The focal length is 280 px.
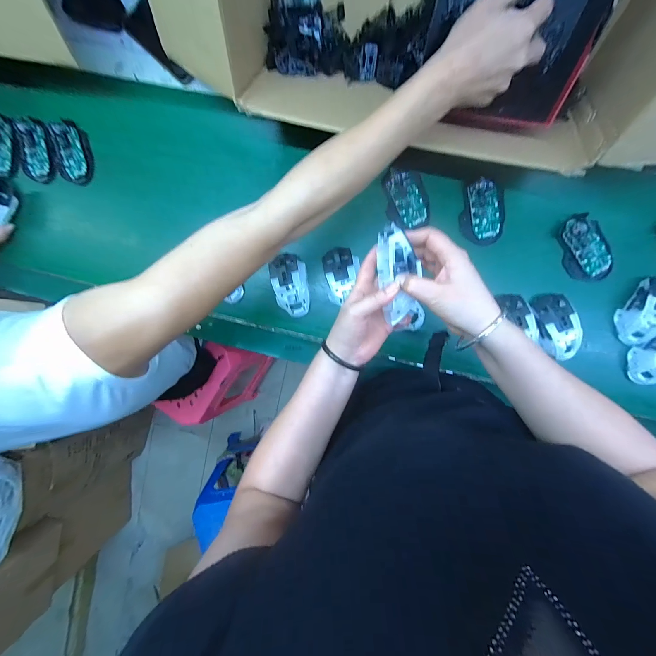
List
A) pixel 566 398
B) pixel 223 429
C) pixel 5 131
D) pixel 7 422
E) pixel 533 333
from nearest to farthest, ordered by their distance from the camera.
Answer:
pixel 566 398
pixel 7 422
pixel 533 333
pixel 5 131
pixel 223 429

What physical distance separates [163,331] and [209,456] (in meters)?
1.315

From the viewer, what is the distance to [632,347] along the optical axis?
0.490 m

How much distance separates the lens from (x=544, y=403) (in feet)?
0.894

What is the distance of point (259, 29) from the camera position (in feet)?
1.397

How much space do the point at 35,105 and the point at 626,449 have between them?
102.4 cm

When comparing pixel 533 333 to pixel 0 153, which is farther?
pixel 0 153

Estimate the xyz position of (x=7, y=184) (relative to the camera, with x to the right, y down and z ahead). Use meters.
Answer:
(-0.630, -0.282, 0.558)

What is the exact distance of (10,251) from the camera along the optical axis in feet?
1.890

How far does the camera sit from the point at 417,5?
418 mm

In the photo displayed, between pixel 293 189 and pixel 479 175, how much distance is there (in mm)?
364

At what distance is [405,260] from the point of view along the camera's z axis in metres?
0.304

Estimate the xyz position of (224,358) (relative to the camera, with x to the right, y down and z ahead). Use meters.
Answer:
(-0.314, 0.093, 0.859)

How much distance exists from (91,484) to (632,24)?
1.834 metres

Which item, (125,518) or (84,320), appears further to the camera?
(125,518)

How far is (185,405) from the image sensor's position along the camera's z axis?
2.949 ft

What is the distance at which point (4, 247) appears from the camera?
0.573m

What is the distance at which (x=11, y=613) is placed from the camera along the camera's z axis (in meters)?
0.963

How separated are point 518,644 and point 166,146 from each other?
0.768 meters

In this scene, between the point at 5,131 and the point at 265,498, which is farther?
the point at 5,131

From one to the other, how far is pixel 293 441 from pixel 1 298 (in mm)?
698

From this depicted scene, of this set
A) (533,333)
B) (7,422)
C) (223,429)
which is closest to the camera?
(7,422)

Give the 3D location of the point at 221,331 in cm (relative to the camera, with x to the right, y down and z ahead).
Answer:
(-21.0, 0.7, 56.2)
